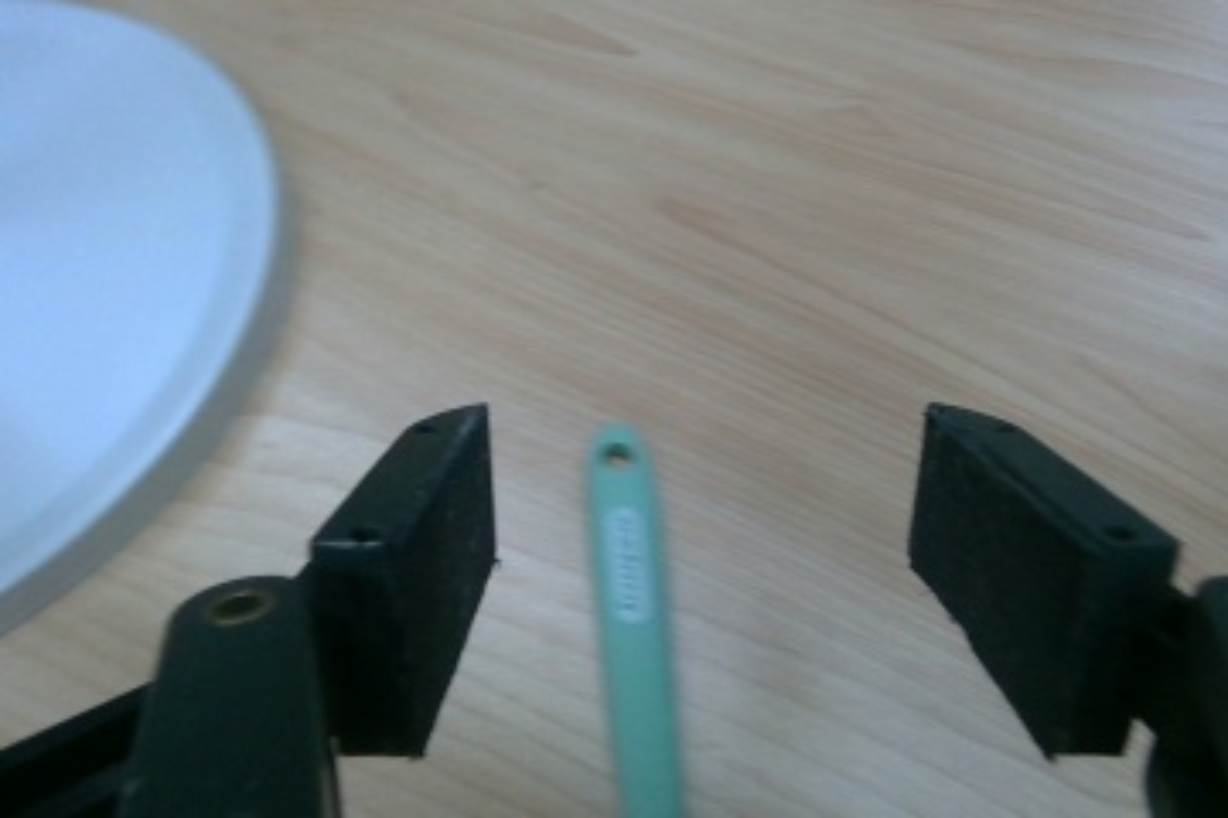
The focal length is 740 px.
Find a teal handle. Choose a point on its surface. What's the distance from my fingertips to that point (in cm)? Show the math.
Where the fingertips would meet: at (702, 451), depth: about 11.2 cm
Teal handle: at (625, 536), depth: about 15.9 cm
Ahead = object depth - fingertip depth = 15.9 - 11.2 = 4.7 cm
Right of the fingertips: about -1.3 cm
Down from the fingertips: about 2.1 cm
Straight-line distance = sqrt(ahead^2 + right^2 + down^2) = sqrt(4.7^2 + (-1.3)^2 + 2.1^2) = 5.3 cm
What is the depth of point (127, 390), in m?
0.17
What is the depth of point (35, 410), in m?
0.17
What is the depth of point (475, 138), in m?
0.22
